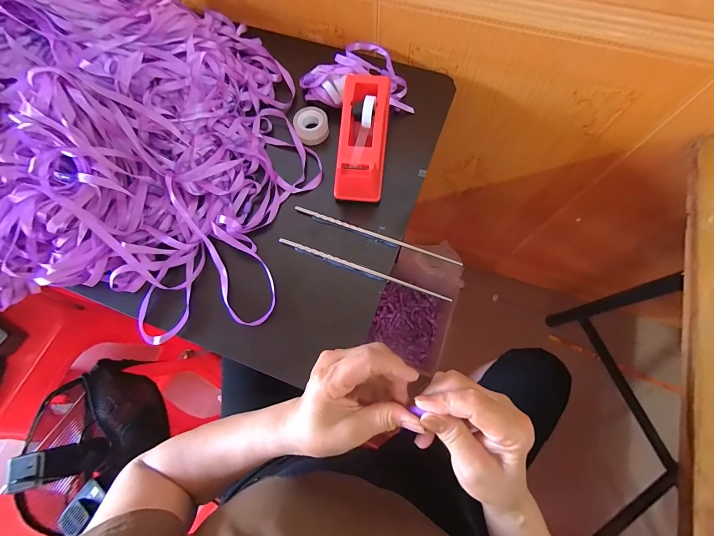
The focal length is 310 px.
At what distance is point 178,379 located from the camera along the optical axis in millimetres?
1038

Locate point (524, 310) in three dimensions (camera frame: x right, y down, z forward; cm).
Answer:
(60.6, 15.5, 113.8)

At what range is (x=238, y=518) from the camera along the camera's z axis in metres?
0.26

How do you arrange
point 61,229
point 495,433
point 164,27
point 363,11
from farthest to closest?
point 363,11, point 164,27, point 61,229, point 495,433

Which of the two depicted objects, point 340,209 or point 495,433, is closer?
point 495,433

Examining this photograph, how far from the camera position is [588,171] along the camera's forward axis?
60.4 cm

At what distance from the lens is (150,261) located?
0.39 m

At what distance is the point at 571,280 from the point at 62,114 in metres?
1.22

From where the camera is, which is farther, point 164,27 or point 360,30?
point 360,30

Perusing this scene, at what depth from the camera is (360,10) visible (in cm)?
47.8

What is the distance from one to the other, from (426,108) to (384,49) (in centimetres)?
13.9

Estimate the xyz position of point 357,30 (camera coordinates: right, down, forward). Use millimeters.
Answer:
(1, -381, 505)

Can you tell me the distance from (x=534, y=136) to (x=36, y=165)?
0.72 metres

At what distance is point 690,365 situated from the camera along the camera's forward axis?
368mm

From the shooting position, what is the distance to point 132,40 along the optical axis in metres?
0.41

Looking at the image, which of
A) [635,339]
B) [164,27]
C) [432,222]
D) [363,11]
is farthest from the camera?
[635,339]

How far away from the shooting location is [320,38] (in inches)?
21.38

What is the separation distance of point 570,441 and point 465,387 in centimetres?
123.2

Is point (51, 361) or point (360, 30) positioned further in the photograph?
point (51, 361)

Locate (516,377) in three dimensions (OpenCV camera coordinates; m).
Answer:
(0.300, 0.206, 0.592)

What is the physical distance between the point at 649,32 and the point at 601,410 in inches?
45.99

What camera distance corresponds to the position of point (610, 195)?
0.66m

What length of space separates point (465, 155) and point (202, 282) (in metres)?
0.56
